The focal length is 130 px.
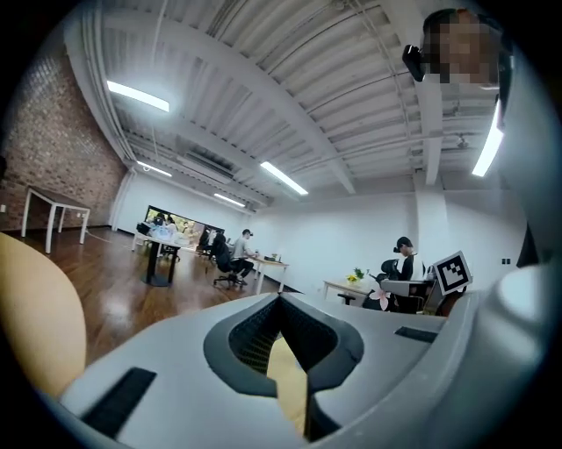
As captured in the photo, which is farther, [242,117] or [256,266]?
[256,266]

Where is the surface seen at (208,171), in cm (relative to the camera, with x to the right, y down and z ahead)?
(-200.8, -148.0, 326.0)

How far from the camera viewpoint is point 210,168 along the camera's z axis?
10.352 feet

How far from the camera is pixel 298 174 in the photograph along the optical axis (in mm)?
3238

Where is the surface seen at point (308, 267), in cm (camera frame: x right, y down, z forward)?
(71.4, 113.5, 338.2)

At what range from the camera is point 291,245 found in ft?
13.300

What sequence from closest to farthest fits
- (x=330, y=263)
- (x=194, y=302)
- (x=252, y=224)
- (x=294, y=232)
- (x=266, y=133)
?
(x=194, y=302) → (x=266, y=133) → (x=330, y=263) → (x=294, y=232) → (x=252, y=224)

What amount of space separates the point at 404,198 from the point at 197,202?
21.791 feet

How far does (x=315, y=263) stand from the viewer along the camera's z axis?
10.751 feet

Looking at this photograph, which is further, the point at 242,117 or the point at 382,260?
the point at 382,260

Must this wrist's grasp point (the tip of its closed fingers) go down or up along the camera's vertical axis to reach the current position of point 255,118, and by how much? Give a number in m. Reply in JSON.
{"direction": "up", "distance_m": 1.781}

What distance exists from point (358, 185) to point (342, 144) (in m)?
1.291

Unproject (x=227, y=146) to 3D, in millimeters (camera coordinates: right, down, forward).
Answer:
(-1159, -1713, 2521)

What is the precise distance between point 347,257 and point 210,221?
5250mm

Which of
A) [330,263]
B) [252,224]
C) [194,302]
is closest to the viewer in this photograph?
[194,302]

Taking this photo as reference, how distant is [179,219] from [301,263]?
4.917 meters

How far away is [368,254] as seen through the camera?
7.990ft

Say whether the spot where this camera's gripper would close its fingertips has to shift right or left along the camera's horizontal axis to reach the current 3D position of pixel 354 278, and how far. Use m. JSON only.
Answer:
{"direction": "right", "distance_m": 1.100}

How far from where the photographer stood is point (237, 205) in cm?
559.8

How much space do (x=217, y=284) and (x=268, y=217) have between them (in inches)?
126.90

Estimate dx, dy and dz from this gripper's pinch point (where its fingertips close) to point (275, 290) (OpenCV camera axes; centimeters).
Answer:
(-17.4, 169.5, 321.0)

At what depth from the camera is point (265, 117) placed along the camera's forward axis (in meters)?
1.747

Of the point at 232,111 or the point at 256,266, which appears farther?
the point at 256,266

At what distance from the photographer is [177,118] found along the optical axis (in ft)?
5.742

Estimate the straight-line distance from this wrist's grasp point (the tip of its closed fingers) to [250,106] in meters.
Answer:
2.396

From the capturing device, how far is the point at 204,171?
3308 mm

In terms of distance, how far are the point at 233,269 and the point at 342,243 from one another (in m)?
2.542
